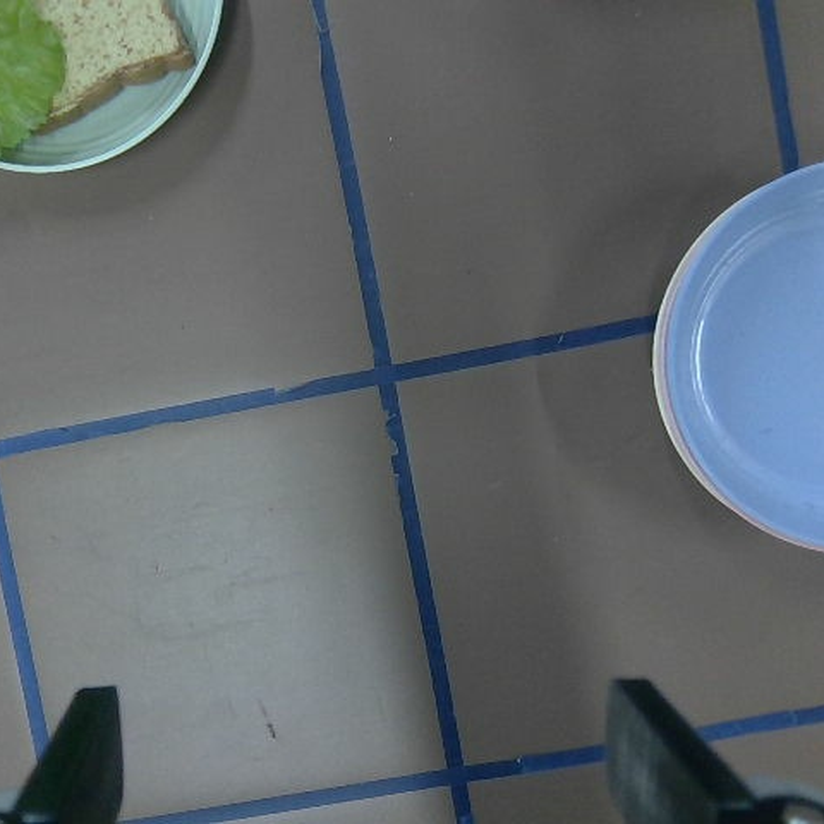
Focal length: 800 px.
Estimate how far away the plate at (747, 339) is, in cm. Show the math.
Actual size ~ 17.1 cm
Opposite edges: (747, 196), (747, 519)
Size in pixels = 519 - 196 = 323 px
Depth = focal length * actual size / size in pixels = 800 * 17.1 / 323 = 42.4 cm
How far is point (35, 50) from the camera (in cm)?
42.8
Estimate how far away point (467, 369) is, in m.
0.46
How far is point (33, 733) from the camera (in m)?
0.48
